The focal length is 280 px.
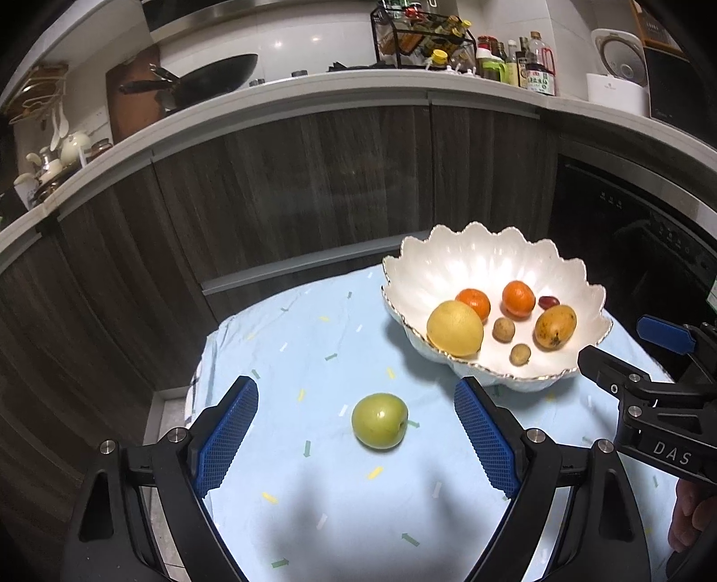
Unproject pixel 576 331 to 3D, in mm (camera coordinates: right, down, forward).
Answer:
(267, 32, 254)

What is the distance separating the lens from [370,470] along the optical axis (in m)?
0.203

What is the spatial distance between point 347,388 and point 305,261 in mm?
407

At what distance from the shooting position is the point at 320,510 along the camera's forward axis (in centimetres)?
17.6

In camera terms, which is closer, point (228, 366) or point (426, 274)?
point (228, 366)

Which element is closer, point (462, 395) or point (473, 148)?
point (462, 395)

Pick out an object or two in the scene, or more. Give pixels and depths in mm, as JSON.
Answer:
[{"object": "counter", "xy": [287, 358], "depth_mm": 312}]

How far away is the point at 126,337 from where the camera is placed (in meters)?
0.603

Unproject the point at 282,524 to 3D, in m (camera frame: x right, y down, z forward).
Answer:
(-0.058, 0.177, 0.165)

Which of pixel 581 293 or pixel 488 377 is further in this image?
pixel 581 293

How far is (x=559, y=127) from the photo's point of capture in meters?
0.475

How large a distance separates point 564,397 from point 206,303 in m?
0.723

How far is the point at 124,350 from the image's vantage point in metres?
0.624

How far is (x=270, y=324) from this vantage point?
361 millimetres

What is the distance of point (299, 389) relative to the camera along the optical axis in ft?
0.908

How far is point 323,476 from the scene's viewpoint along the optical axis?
201 millimetres

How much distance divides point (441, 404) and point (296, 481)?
0.152m

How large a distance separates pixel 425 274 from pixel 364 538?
32.1 centimetres
